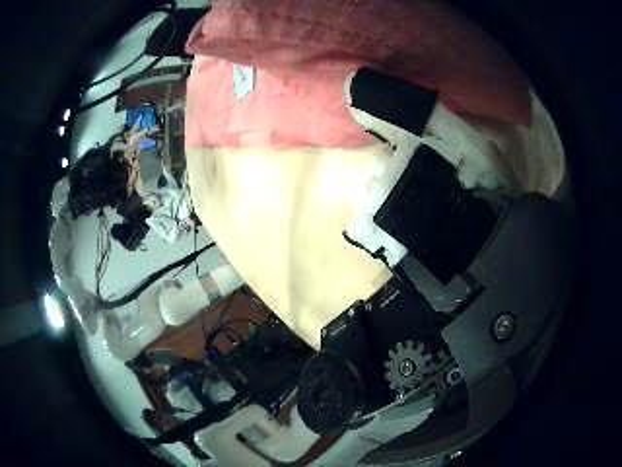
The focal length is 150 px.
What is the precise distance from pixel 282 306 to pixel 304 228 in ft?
0.680

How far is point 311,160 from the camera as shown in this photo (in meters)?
0.122

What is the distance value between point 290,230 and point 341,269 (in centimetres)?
7.4

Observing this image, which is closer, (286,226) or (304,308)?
(286,226)

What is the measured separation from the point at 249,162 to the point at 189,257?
0.488 meters

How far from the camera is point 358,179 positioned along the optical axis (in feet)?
0.337

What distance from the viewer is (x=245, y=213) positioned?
23.7 cm

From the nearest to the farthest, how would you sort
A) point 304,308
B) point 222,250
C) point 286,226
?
1. point 286,226
2. point 304,308
3. point 222,250

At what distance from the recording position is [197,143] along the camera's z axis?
0.291 m

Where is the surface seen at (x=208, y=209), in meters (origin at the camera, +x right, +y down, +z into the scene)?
(-0.298, -0.063, 0.396)

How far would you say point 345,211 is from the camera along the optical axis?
0.119 m

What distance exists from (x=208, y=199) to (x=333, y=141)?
0.399 m

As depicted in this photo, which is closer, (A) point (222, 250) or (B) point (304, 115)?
(B) point (304, 115)

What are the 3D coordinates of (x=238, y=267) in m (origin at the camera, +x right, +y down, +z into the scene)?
(-0.196, 0.109, 0.392)

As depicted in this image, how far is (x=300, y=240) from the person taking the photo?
169 millimetres

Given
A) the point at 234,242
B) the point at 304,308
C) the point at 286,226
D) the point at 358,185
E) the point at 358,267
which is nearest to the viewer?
the point at 358,185

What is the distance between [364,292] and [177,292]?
0.499m

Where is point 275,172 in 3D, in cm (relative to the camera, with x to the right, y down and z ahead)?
(-3.5, -6.5, 15.7)

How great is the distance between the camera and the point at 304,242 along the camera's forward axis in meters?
0.167

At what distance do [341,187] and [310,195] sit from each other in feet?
0.111

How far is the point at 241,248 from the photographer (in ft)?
1.009

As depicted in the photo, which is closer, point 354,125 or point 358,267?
point 354,125

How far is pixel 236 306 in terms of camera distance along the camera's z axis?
1.494 metres
